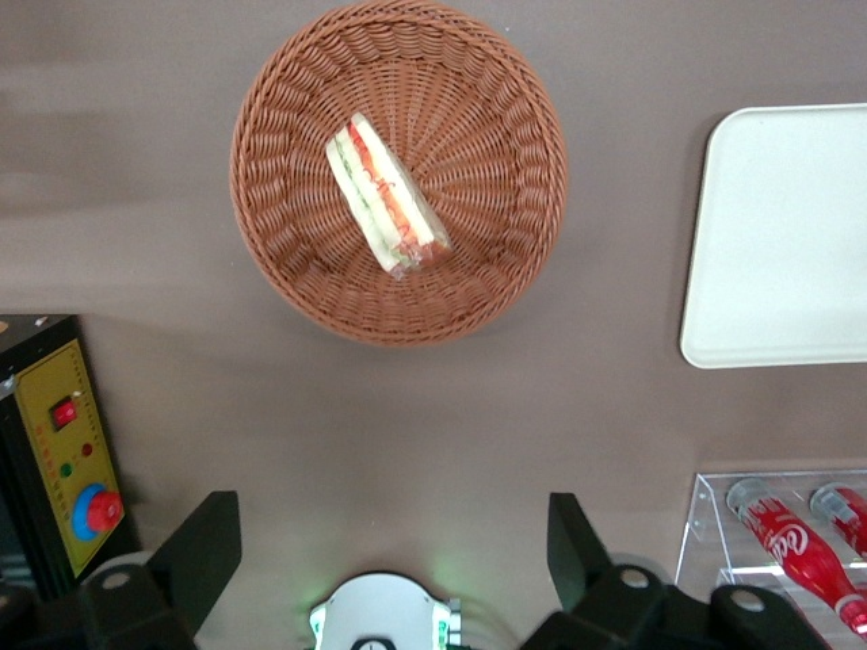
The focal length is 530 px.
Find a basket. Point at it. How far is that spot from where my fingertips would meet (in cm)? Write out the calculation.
Where the fingertips would meet: at (398, 500), depth ≈ 16.3 cm
Basket: at (453, 98), depth ≈ 46.8 cm
Forward = object depth - fingertip depth = 46.8 - 16.3 = 30.5 cm
Right of the fingertips ≈ 2.6 cm
Down from the fingertips ≈ -26.1 cm
Distance = sqrt(forward^2 + right^2 + down^2) = sqrt(30.5^2 + 2.6^2 + (-26.1)^2) = 40.2 cm
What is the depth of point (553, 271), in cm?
54.3
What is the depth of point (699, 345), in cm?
57.7
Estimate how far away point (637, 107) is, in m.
0.49
